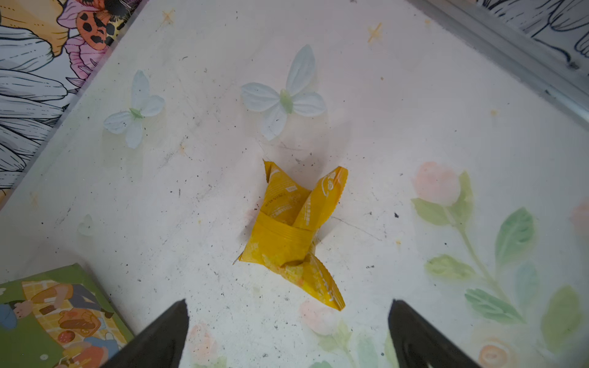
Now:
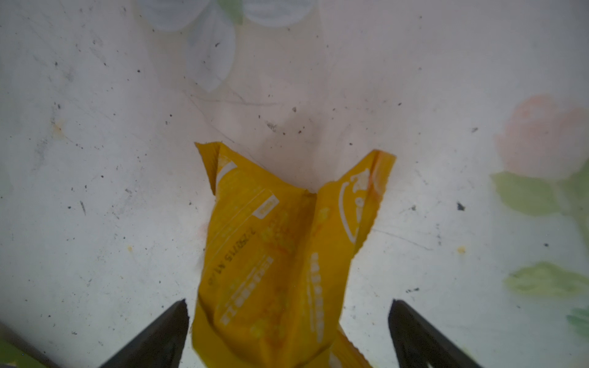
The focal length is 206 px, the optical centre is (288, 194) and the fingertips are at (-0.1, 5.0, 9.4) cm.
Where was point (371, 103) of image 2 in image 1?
[350, 155]
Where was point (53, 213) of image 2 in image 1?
[159, 194]
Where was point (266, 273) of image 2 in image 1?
[287, 210]
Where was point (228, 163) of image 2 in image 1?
[276, 169]
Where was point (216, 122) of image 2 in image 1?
[269, 155]
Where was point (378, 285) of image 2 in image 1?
[349, 261]
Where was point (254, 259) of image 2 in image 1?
[284, 203]
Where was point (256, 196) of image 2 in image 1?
[287, 183]
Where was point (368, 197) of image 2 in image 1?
[335, 183]
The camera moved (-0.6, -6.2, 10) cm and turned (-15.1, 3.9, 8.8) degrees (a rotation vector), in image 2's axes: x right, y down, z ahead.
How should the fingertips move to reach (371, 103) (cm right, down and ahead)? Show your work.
In image 1: (350, 155)
Lens distortion: small
Without the rotation = (350, 155) rotated by (15.1, -3.9, -8.8) degrees = (329, 87)
Shift in x = 329 - 371 = -42 px
Pixels from centre = 329 - 288 = 41 px
Depth = (focal length · move right - pixels from centre · move ahead) / shift = (206 · (-0.6) - 41 · 10) / (-42) = (-123.6 - 410) / (-42) = -533.6 / (-42) = 12.7 cm
Right of the camera ≈ 5.1 cm
Down from the camera ≈ -5.3 cm
From the fingertips = (right, down, depth) - fingertips = (5.1, -5.3, 12.7) - (-0.1, 5.0, 9.4) = (5.2, -10.3, 3.3) cm
If I closed now, would that point be between the fingertips? no
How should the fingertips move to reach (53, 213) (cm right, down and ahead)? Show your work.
In image 1: (159, 194)
Lens distortion: small
Without the rotation = (159, 194) rotated by (15.1, -3.9, -8.8) degrees = (133, 160)
Shift in x = 133 - 53 = 80 px
Pixels from centre = 133 - 288 = -155 px
Depth = (focal length · move right - pixels from centre · move ahead) / shift = (206 · (-0.6) - (-155) · 10) / 80 = (-123.6 - (-1550)) / 80 = 1426.4 / 80 = 17.8 cm
Right of the camera ≈ -20.3 cm
Down from the camera ≈ 1.4 cm
From the fingertips = (right, down, depth) - fingertips = (-20.3, 1.4, 17.8) - (-0.1, 5.0, 9.4) = (-20.2, -3.6, 8.4) cm
If I closed now, would that point be between the fingertips? no
